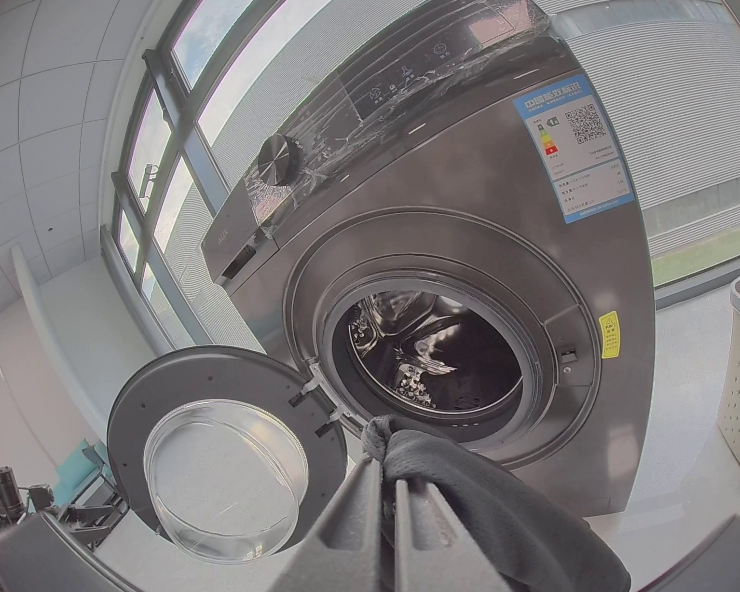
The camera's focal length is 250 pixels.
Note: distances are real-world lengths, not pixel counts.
* **est. distance the point at (x=403, y=190) to the point at (x=324, y=192):** 8.7 centimetres.
* **line length the point at (x=443, y=319) to the point at (x=322, y=401):** 34.7 centimetres.
* **direct distance the point at (x=493, y=126)–the point at (x=185, y=165):** 181.3 centimetres.
* **the point at (x=493, y=126) observed depth:** 16.9 centimetres.
* **depth to the point at (x=249, y=312):** 44.0 centimetres.
* **the point at (x=185, y=165) camera range:** 128.2 centimetres.
* **the point at (x=403, y=190) z distance from camera:** 22.8 centimetres.
* **the point at (x=443, y=319) depth:** 60.0 centimetres.
